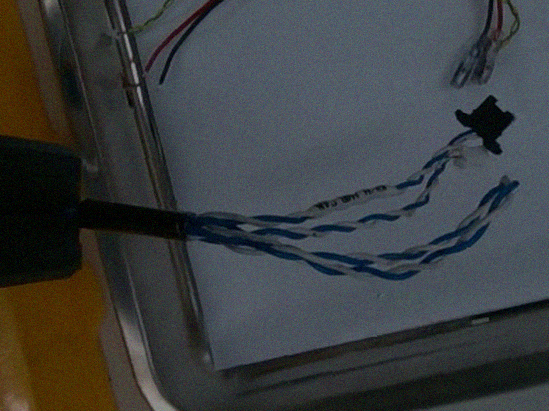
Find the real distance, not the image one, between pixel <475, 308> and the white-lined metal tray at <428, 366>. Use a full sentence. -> The distance of pixel <475, 308> from the white-lined metal tray at <428, 366> is about 1.3 inches.
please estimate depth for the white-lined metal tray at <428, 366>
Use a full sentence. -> The white-lined metal tray at <428, 366> sits 8.5 inches from the camera.
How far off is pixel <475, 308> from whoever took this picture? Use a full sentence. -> The distance between the camera and pixel <475, 308> comes out to 8.8 inches.
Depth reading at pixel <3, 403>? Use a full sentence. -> The estimated depth of pixel <3, 403> from the camera is 8.7 inches.
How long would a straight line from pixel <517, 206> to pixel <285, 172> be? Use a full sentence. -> The distance from pixel <517, 206> to pixel <285, 172> is 3.9 inches.
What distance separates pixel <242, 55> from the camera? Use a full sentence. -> The z-distance from the camera to pixel <242, 55> is 10.0 inches.
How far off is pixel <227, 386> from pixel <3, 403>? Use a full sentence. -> The distance of pixel <3, 403> from pixel <227, 386> is about 3.5 inches.
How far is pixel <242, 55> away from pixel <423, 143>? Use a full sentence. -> A straight line from pixel <242, 55> to pixel <423, 143> would be 3.6 inches long.
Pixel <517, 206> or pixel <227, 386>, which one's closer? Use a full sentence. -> When pixel <227, 386> and pixel <517, 206> are compared by distance to the camera, the closer is pixel <517, 206>.
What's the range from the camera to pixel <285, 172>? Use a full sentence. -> Seen from the camera, pixel <285, 172> lies at a depth of 9.8 inches.
